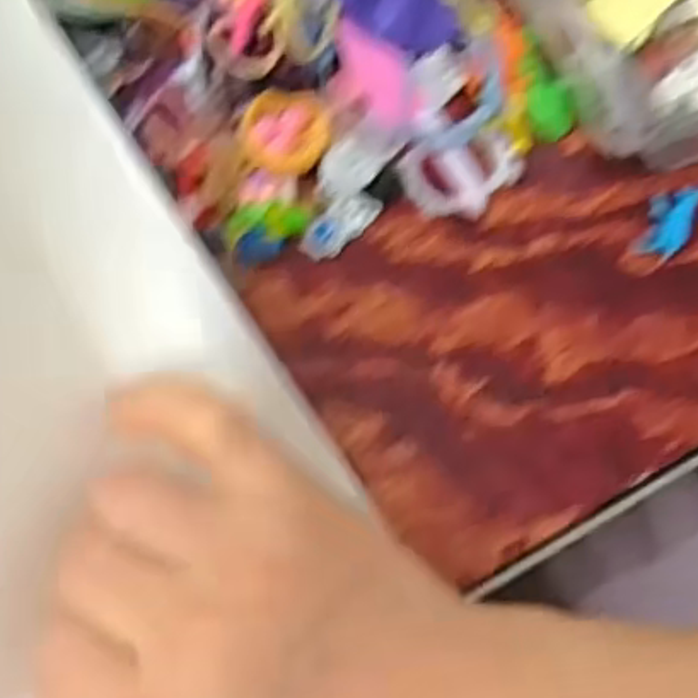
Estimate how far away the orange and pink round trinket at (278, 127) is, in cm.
37.4
